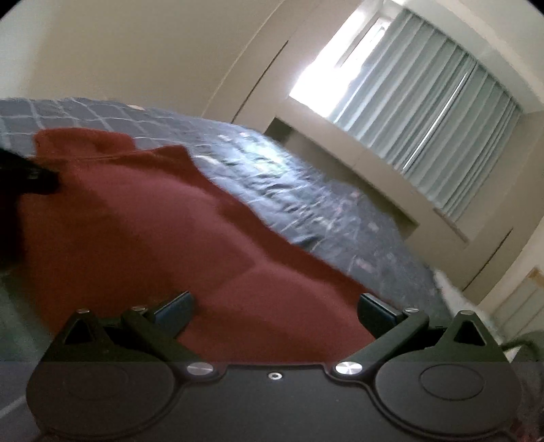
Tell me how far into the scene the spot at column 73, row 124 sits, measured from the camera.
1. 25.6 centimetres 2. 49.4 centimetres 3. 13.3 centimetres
1. 25.6 centimetres

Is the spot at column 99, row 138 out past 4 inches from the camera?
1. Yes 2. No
1. Yes

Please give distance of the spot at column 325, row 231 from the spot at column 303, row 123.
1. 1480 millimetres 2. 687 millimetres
1. 1480 millimetres

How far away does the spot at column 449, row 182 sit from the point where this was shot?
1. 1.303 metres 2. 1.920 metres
2. 1.920 metres

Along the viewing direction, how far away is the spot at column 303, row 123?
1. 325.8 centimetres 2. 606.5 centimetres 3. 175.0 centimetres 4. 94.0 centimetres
3. 175.0 centimetres

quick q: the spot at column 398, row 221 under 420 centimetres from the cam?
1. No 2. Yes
2. Yes

